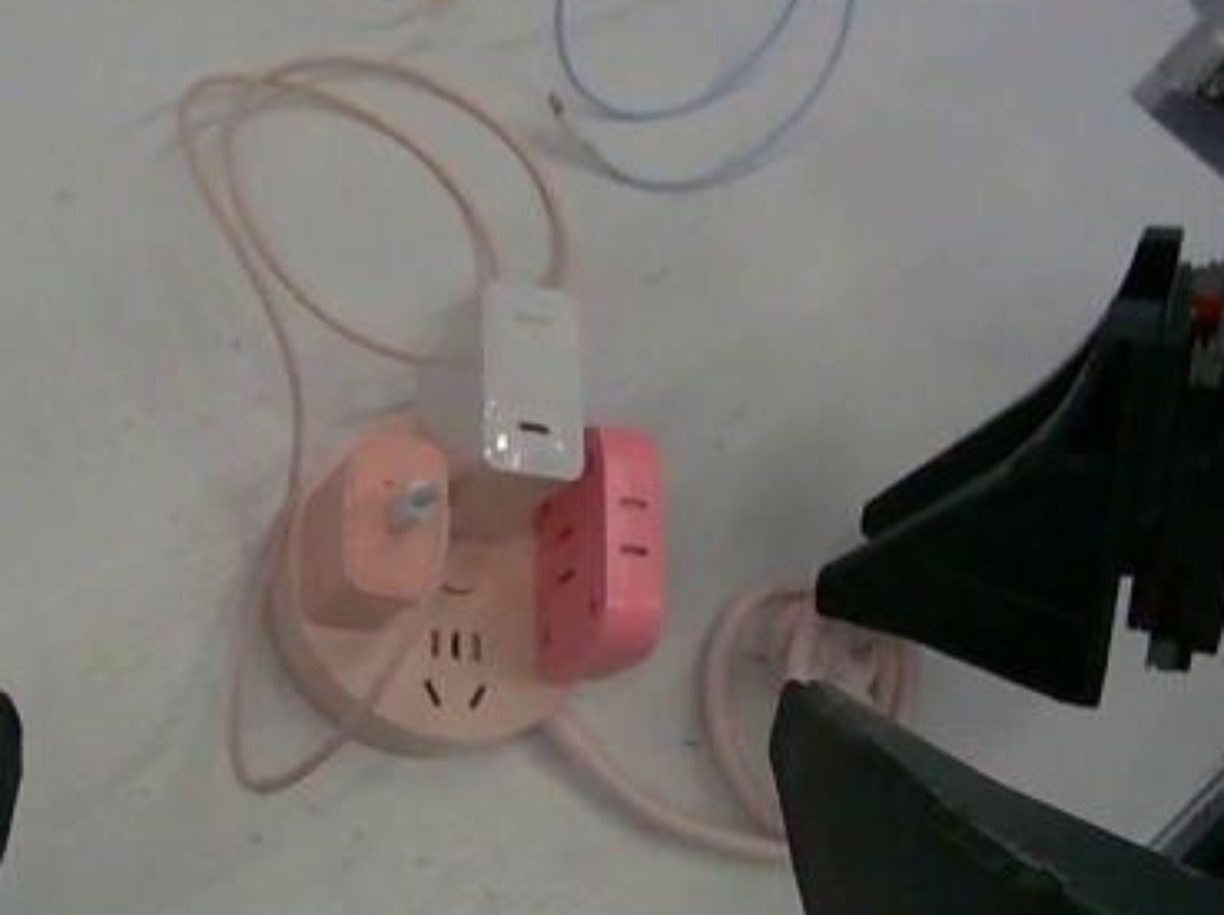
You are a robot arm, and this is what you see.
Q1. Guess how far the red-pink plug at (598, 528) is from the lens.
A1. about 33.7 cm

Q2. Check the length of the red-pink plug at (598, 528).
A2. about 6.5 cm

